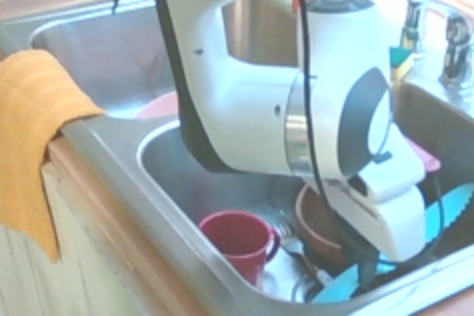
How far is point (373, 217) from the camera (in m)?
0.802
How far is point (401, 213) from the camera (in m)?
0.764
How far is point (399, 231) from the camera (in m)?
0.769
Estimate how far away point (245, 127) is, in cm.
68.0
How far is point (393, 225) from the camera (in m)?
0.763
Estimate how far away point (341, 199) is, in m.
0.852
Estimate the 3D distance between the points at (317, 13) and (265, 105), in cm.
9.8
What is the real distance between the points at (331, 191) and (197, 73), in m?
0.242
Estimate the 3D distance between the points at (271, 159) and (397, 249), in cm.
17.4
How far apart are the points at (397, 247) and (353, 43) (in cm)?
20.8
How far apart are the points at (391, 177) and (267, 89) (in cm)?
15.7
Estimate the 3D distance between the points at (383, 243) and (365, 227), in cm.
3.2
